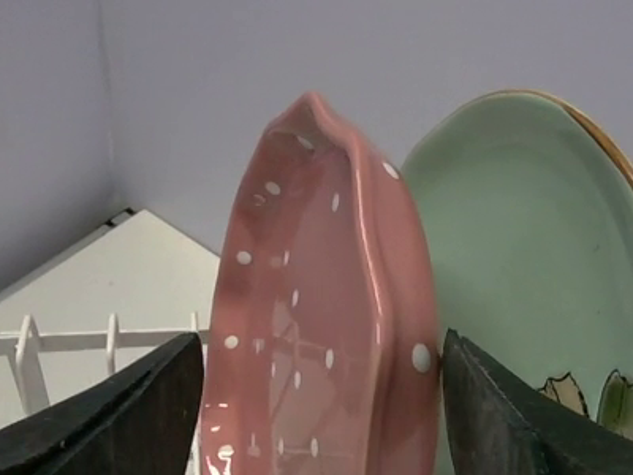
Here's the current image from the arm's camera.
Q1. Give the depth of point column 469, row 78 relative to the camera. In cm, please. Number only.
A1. 41.3

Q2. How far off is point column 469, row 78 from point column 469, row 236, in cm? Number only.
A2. 20.3

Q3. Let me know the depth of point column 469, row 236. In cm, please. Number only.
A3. 24.3

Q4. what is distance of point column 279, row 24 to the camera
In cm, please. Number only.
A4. 48.4

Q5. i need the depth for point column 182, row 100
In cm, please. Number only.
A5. 59.5

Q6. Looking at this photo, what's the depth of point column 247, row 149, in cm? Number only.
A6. 57.7

